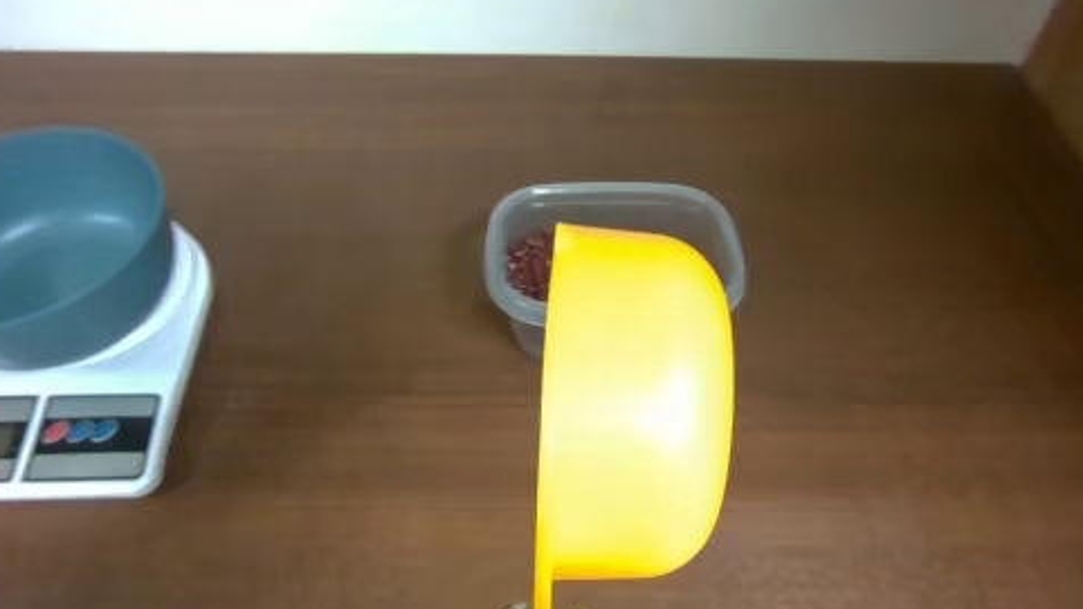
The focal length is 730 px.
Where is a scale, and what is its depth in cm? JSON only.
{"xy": [34, 434], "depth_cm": 43.1}
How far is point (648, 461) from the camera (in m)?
0.102
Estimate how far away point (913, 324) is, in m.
0.531
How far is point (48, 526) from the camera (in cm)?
41.6
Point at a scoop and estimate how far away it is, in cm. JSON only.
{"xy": [639, 313], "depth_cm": 10.8}
